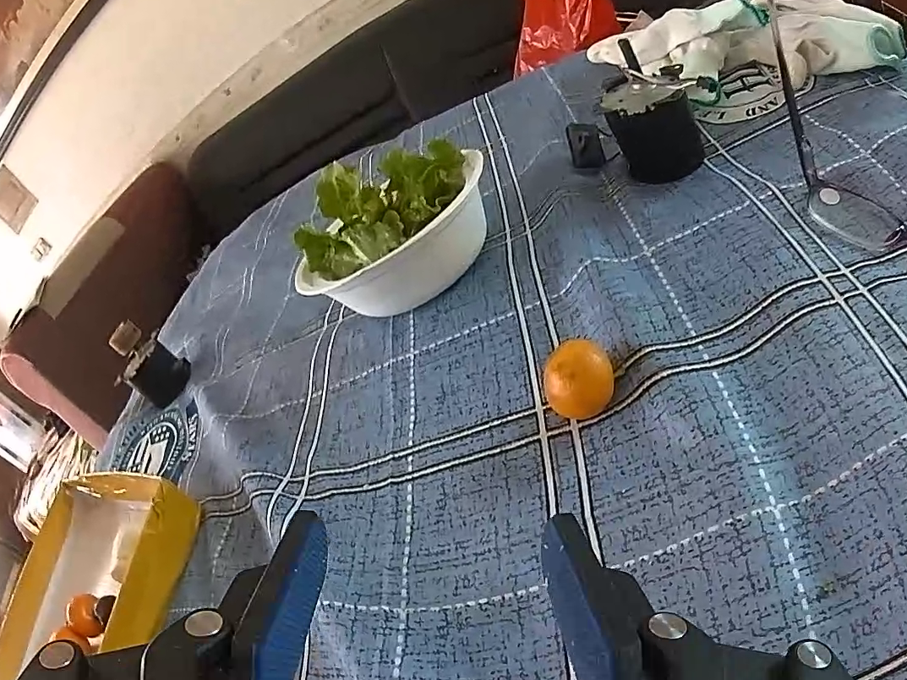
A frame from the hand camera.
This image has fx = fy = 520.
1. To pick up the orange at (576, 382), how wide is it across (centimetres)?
About 3.1 cm, judging by the image.
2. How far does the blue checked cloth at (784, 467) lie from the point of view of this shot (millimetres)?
156 mm.
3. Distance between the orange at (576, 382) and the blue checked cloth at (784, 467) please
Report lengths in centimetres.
About 9.3 cm apart.
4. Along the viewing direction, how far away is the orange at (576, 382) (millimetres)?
I'd say 211 mm.
